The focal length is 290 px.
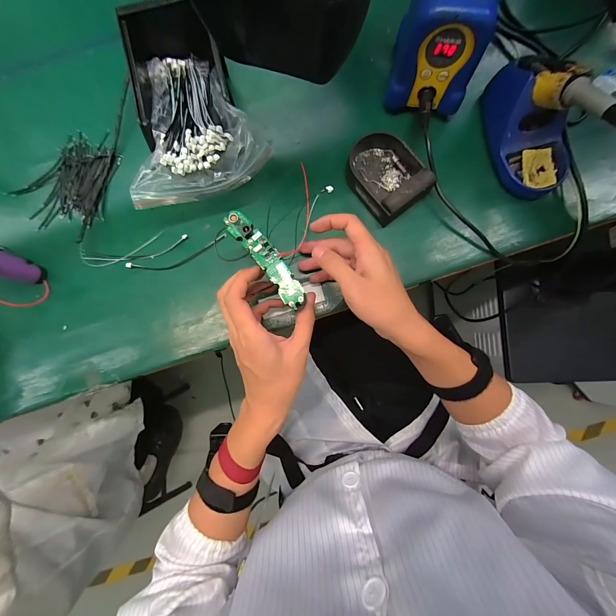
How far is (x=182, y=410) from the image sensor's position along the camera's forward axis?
3.664 feet

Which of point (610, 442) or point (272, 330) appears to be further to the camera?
point (610, 442)

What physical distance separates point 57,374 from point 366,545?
16.13 inches

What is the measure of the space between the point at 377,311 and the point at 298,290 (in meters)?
0.078

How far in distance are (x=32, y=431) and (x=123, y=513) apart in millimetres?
295

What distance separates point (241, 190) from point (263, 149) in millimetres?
71

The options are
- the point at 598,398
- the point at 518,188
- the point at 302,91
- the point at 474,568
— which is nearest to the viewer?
the point at 474,568

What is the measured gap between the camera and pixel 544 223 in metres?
0.379

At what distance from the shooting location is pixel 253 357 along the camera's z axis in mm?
273

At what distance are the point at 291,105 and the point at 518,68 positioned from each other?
0.276 metres

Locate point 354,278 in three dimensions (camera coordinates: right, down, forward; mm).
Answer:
(44, -28, 272)

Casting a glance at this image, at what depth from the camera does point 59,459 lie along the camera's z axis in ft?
1.778

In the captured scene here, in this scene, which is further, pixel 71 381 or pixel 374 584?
pixel 71 381

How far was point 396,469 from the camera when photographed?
1.090ft

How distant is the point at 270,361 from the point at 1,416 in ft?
1.257

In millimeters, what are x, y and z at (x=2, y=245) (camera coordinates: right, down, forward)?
(-413, -85, 388)

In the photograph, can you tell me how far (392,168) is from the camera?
375 millimetres

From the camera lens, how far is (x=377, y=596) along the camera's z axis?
0.657 ft

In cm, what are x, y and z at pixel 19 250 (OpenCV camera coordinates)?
(-39.1, -7.8, 38.9)

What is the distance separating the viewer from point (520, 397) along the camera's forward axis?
319mm

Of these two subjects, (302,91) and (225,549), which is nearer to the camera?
(225,549)

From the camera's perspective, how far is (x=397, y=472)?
12.94 inches

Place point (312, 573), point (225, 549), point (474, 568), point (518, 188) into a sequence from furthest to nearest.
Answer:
point (518, 188) > point (225, 549) > point (312, 573) > point (474, 568)
